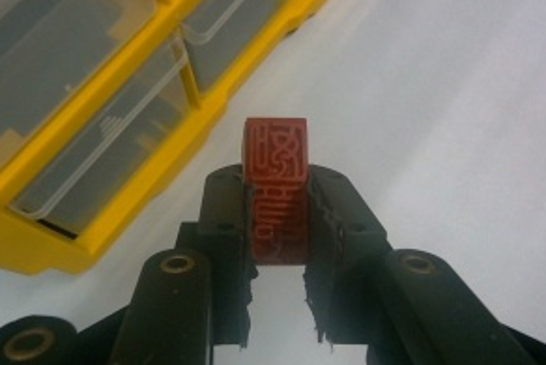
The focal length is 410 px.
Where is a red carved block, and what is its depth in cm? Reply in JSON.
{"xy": [275, 188], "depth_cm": 10.6}
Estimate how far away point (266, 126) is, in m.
0.109
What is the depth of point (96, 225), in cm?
25.5
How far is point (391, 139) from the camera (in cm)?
28.9
